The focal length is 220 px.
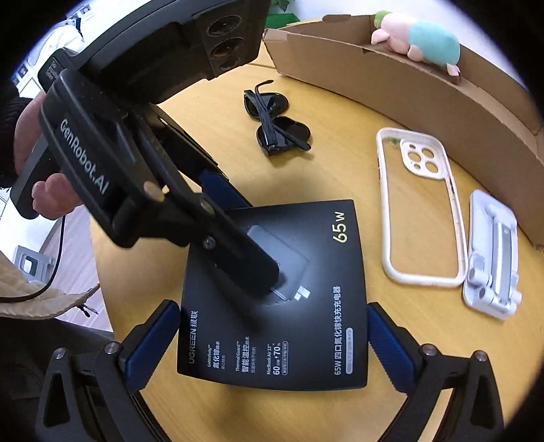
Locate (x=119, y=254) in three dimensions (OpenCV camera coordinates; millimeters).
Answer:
(-169, 34, 195)

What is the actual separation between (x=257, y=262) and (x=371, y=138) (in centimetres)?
18.0

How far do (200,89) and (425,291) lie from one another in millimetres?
448

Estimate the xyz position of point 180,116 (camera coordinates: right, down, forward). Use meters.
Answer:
(-0.149, -0.175, 0.303)

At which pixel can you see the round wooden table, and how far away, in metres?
[340, 417], 0.092 metres

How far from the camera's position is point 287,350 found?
3.65 inches

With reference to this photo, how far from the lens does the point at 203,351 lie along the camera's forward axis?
98 millimetres

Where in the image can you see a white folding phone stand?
(492, 256)

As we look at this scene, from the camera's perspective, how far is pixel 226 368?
9.2cm

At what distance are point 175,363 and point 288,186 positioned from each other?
6.95 inches

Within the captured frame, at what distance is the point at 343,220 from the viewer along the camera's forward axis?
121 millimetres

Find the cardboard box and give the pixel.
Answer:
(428,86)

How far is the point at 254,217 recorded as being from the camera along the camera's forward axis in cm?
13.5

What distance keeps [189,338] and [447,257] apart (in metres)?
0.19

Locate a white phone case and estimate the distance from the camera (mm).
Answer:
(419, 206), 149 mm

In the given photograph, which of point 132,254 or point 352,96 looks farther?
point 352,96

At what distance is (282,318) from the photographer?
0.333ft

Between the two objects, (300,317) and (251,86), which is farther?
(251,86)

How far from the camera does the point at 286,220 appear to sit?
0.424 ft

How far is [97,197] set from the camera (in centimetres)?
4.5

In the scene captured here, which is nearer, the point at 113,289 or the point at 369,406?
the point at 369,406
